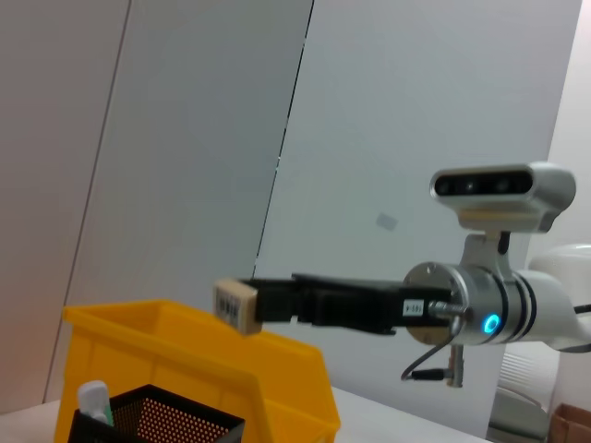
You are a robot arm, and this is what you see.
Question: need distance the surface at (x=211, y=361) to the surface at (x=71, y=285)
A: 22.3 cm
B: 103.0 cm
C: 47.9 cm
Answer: A

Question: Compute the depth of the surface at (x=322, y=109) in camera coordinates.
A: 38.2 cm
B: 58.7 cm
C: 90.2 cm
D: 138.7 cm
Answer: C

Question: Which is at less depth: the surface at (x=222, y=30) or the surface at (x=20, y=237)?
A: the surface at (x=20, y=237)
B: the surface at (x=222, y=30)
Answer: A

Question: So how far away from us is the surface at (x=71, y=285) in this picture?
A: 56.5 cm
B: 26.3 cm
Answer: A

